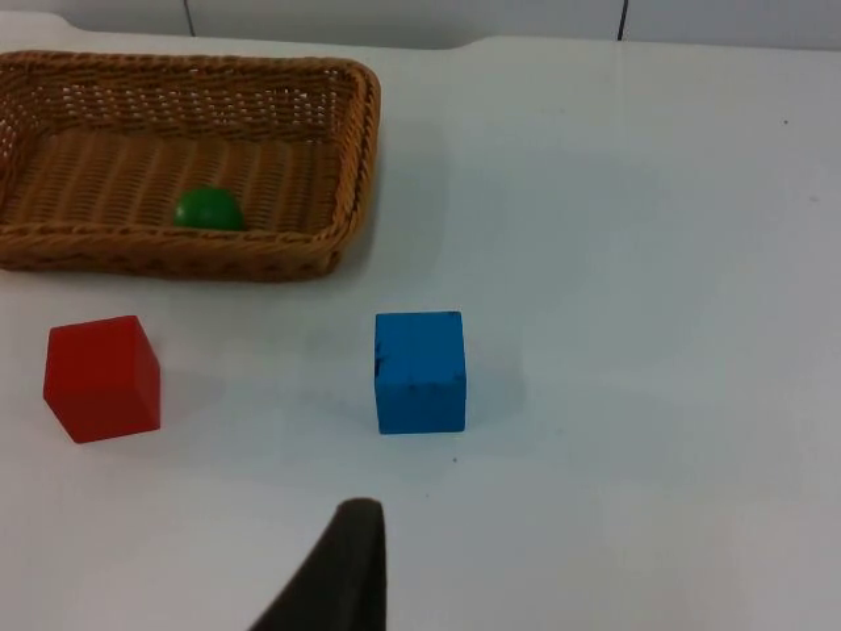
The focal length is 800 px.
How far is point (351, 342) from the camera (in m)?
0.505
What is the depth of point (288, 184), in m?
0.586
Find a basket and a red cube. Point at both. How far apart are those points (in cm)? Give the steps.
Basket: pixel (352, 172), depth: about 51.4 cm
Red cube: pixel (104, 376), depth: about 42.5 cm
Gap across the image: about 17.7 cm
Depth gap = 51.4 - 42.5 = 8.9 cm
Total distance = sqrt(gap across the image^2 + depth gap^2) = sqrt(17.7^2 + 8.9^2) = 19.8 cm
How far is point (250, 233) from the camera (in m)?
0.482
